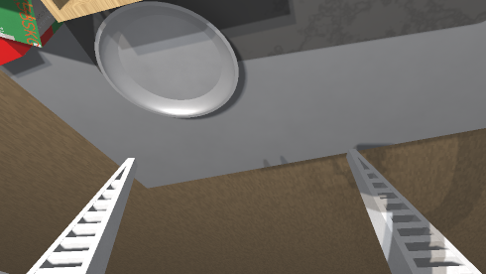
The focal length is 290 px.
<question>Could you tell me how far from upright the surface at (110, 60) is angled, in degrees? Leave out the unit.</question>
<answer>56</answer>
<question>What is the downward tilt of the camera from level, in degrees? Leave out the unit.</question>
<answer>39</answer>
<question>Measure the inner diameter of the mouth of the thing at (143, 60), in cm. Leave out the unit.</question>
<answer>14.7</answer>
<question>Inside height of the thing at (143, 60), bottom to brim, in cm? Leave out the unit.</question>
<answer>1.3</answer>
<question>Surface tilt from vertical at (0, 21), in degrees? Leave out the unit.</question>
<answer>90</answer>
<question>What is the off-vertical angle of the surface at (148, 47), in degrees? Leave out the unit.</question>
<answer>90</answer>
